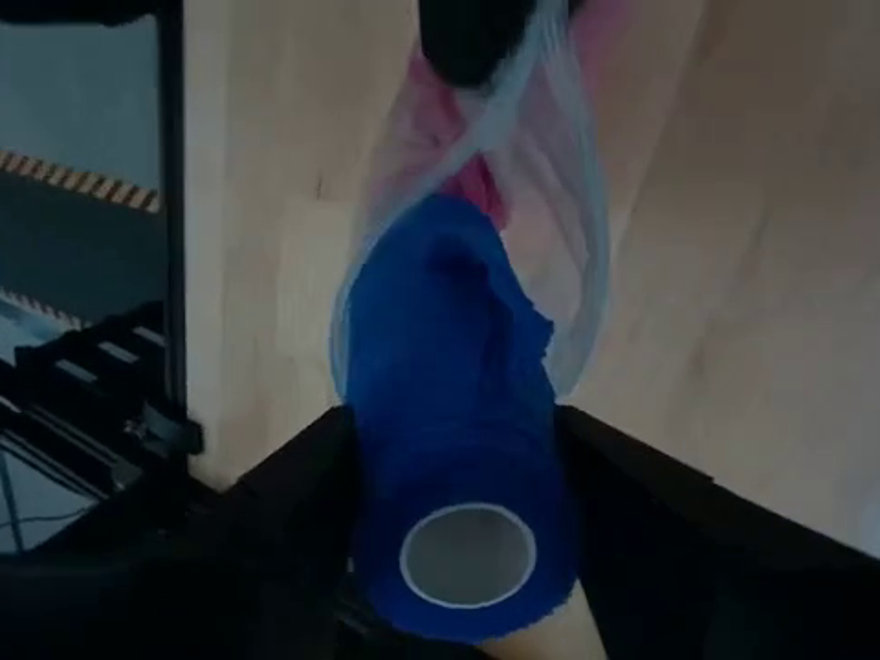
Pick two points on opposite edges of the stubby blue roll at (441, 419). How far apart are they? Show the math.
Actual size ≈ 3.0 cm
Opposite edges: (357, 423), (551, 414)
Size in pixels = √((551 - 357)² + (423 - 414)²) = 194 px
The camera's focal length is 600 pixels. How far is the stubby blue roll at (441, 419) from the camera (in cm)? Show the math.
Depth = focal length × actual size / size in pixels = 600 × 3.0 / 194 = 9.3 cm
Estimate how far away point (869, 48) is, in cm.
18.8
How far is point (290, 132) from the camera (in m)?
0.30
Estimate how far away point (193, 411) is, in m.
0.43
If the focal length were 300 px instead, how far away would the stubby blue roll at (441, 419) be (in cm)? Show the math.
Depth = focal length × actual size / size in pixels = 300 × 3.0 / 194 = 4.6 cm
